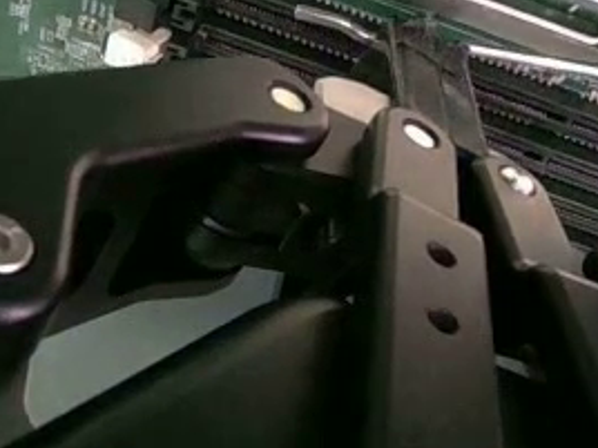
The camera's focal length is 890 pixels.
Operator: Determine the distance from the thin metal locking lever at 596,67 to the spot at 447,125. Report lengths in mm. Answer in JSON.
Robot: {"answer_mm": 42}
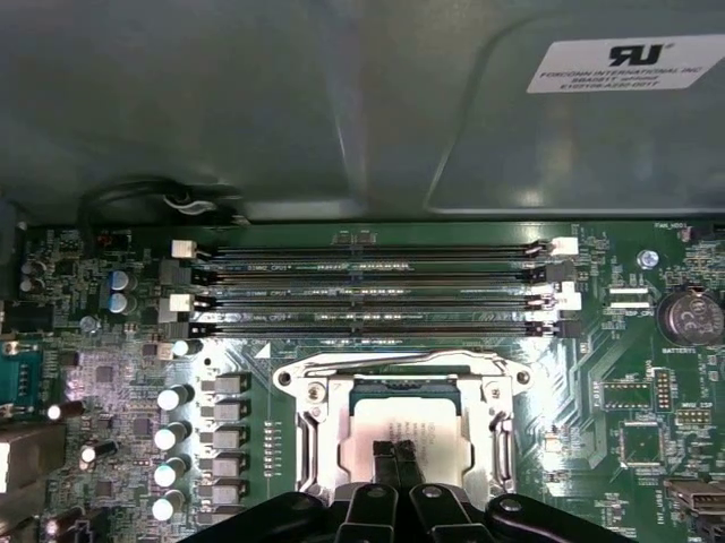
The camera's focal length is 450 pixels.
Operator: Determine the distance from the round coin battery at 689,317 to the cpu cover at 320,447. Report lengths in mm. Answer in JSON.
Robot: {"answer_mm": 151}
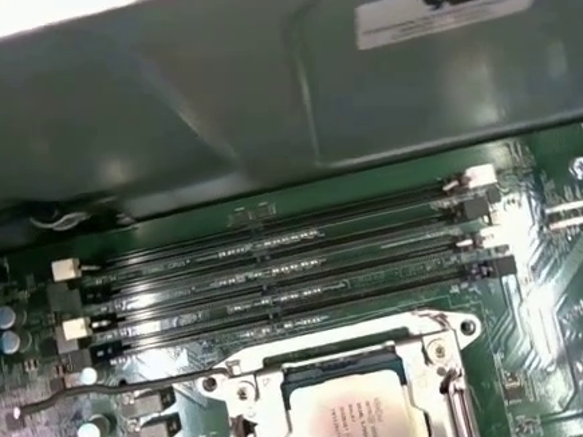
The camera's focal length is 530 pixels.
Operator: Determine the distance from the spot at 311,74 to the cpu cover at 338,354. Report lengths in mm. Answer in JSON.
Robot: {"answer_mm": 109}
